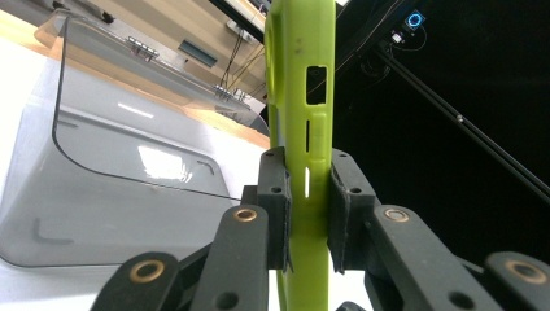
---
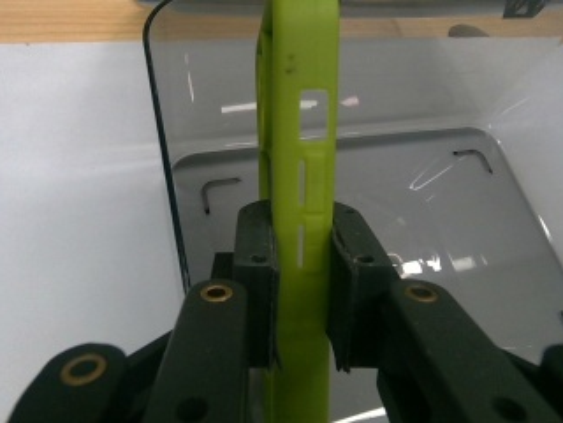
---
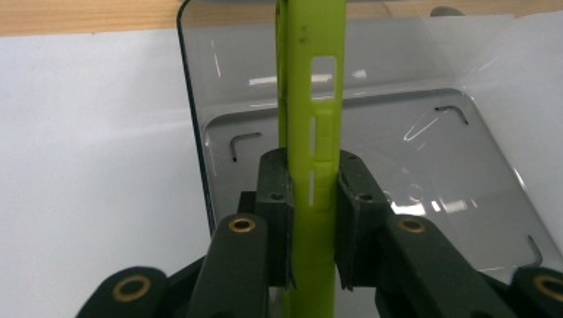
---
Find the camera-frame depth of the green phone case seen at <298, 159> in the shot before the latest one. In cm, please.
8.8
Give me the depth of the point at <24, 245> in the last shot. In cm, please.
16.8
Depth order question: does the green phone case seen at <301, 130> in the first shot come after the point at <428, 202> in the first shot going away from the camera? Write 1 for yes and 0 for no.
0
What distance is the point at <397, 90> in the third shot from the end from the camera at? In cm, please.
127.8
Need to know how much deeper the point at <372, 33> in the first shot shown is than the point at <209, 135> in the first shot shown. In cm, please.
80.9
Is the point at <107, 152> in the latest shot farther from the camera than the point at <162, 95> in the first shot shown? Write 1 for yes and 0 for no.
0
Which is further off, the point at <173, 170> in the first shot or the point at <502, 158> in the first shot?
point at <502, 158> in the first shot
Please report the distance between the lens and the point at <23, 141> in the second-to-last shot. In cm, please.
19.0
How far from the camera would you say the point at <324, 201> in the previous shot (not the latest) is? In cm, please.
9.0
